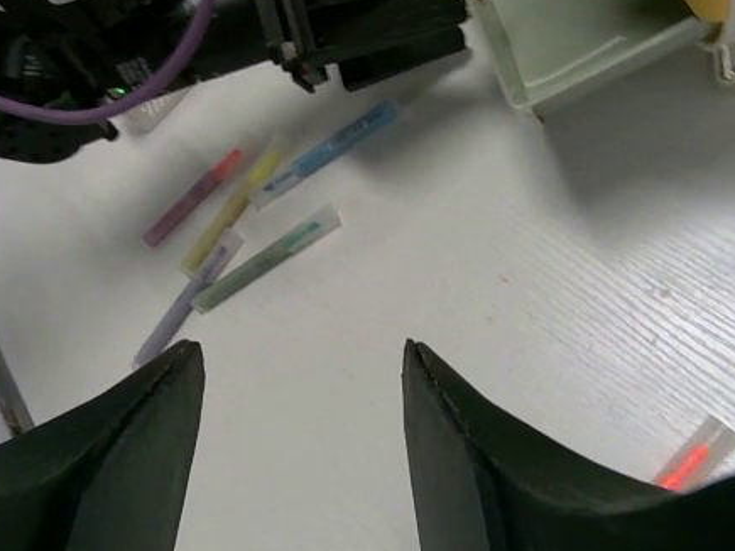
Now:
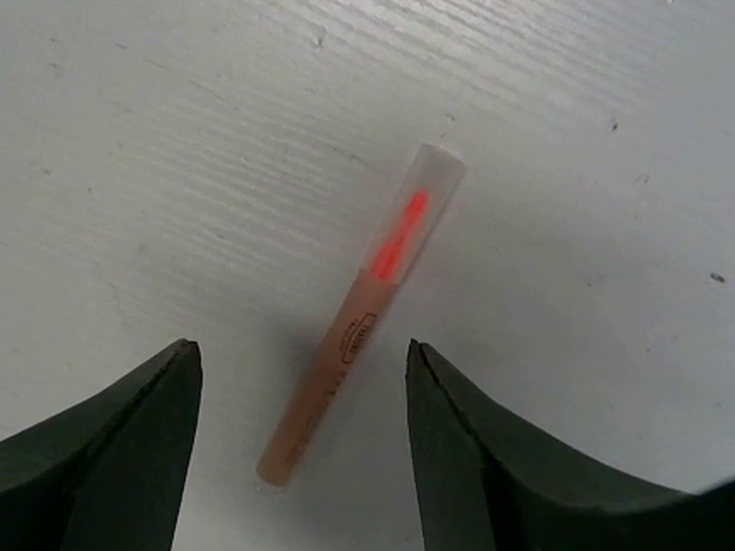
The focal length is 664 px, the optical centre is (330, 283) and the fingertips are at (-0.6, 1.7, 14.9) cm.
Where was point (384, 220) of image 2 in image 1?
[672, 458]
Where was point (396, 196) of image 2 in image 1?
[684, 444]
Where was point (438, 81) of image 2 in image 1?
[730, 382]
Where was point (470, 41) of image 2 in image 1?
out of view
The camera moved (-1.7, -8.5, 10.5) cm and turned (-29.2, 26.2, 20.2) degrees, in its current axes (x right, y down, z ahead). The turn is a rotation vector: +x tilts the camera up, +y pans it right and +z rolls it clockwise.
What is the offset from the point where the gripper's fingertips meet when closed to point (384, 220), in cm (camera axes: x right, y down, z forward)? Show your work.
Match in image 1: (672, 458)
Lens distortion: small
Corrected for the turn = (672, 458) rotated by (29.2, -26.2, -20.2) degrees = (323, 45)
Disparity in y = 45 - 220 = -175 px
Pixels from centre = 45 - 283 = -238 px
Depth = (focal length * move down - pixels from centre * move ahead) / disparity = (664 * (-8.5) - (-238) * 10.5) / (-175) = (-5644 - (-2499)) / (-175) = -3145 / (-175) = 18.0 cm
Right of the camera = (x - centre x) * depth / focal length = (384 - 330) * 18.0 / 664 = 1.5 cm
Down from the camera = (y - centre y) * depth / focal length = (220 - 283) * 18.0 / 664 = -1.7 cm
Offset = (right, down, depth) - fingertips = (1.5, -1.7, 18.0) - (-0.6, 1.7, 14.9) = (2.1, -3.4, 3.1) cm
Between the fingers? no
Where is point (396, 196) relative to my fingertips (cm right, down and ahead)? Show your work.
Match in image 1: (684, 444)
Lens distortion: small
Corrected for the turn = (684, 444) rotated by (29.2, -26.2, -20.2) degrees = (330, 28)
Disparity in y = 28 - 196 = -168 px
Pixels from centre = 28 - 283 = -255 px
Depth = (focal length * move down - pixels from centre * move ahead) / disparity = (664 * (-8.5) - (-255) * 10.5) / (-168) = (-5644 - (-2677.5)) / (-168) = -2966.5 / (-168) = 17.7 cm
Right of the camera = (x - centre x) * depth / focal length = (396 - 330) * 17.7 / 664 = 1.8 cm
Down from the camera = (y - centre y) * depth / focal length = (196 - 283) * 17.7 / 664 = -2.3 cm
Offset = (right, down, depth) - fingertips = (1.8, -2.3, 17.7) - (-0.6, 1.7, 14.9) = (2.4, -4.0, 2.8) cm
Between the fingers? no
